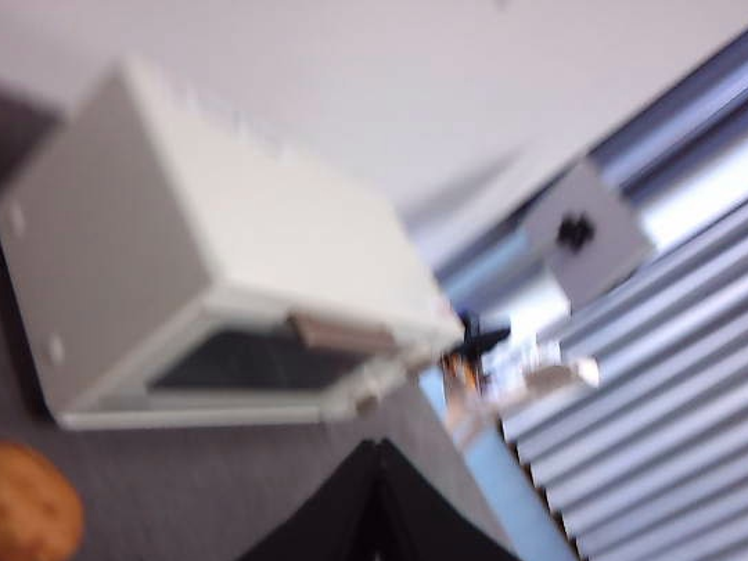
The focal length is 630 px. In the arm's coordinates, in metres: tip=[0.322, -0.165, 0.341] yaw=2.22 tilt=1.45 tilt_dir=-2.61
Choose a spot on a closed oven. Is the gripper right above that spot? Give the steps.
Closed oven: pixel (212, 298)
Going straight down, the gripper lands: below the image
Offset right in the image ~ -0.010 m
Offset up in the image ~ 0.241 m
Image right, in the arm's axes = (cos(yaw), sin(yaw)) = (cos(2.22), sin(2.22)) = (-0.605, 0.797)
Image up, in the arm's axes = (-sin(yaw), cos(yaw)) = (-0.797, -0.605)
Move = offset right * image right + offset up * image up = -0.010 * (-0.605, 0.797) + 0.241 * (-0.797, -0.605) = (-0.186, -0.154) m
Target = tip + move = (0.322, -0.165) + (-0.186, -0.154) = (0.136, -0.319) m
Distance to move = sqrt((-0.186)**2 + (-0.154)**2) = 0.241 m
Lined up (within 0.02 m)? 0.241 >= 0.02, so no
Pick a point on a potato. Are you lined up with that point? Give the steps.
Potato: pixel (0, 506)
Going straight down, the gripper lands: below the image
Offset right in the image ~ -0.024 m
Offset up in the image ~ 0.167 m
Image right, in the arm's axes = (cos(yaw), sin(yaw)) = (cos(2.22), sin(2.22)) = (-0.605, 0.797)
Image up, in the arm's axes = (-sin(yaw), cos(yaw)) = (-0.797, -0.605)
Move = offset right * image right + offset up * image up = -0.024 * (-0.605, 0.797) + 0.167 * (-0.797, -0.605) = (-0.119, -0.120) m
Target = tip + move = (0.322, -0.165) + (-0.119, -0.120) = (0.203, -0.285) m
Distance to move = sqrt((-0.119)**2 + (-0.120)**2) = 0.169 m
Lined up (within 0.02 m)? 0.169 >= 0.02, so no
